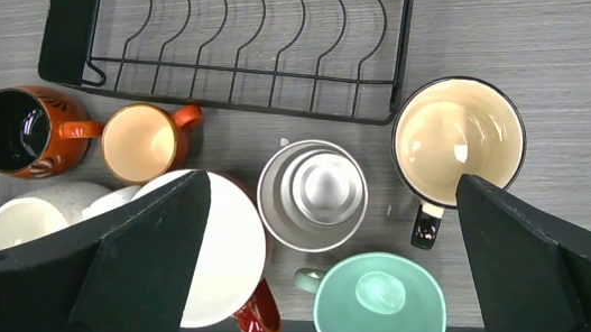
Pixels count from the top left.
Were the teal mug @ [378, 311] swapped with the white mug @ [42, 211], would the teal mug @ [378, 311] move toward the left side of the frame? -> yes
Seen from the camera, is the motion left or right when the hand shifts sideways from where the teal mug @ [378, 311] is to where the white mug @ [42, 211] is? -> left
